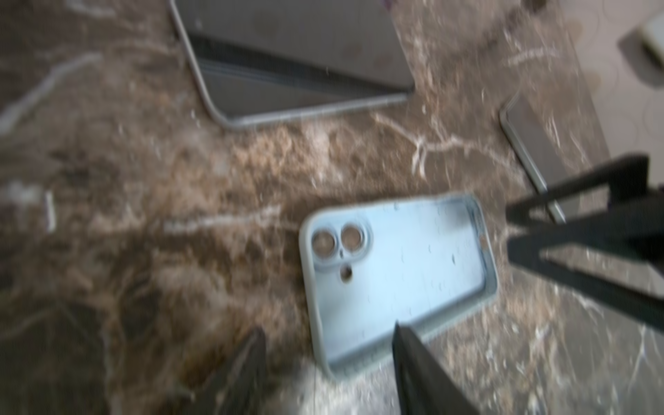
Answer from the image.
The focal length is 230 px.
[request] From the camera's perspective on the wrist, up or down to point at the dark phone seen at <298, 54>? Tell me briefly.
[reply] Up.
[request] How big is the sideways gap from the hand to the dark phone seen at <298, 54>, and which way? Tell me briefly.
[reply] Around 1.5cm to the left.
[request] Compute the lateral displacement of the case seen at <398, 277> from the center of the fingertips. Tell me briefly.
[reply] Should be 4.3cm to the right.
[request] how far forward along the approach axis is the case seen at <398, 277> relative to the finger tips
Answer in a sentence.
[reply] The case seen at <398, 277> is 4.6cm ahead.
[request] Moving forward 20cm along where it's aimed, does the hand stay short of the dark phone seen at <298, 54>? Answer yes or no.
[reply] no
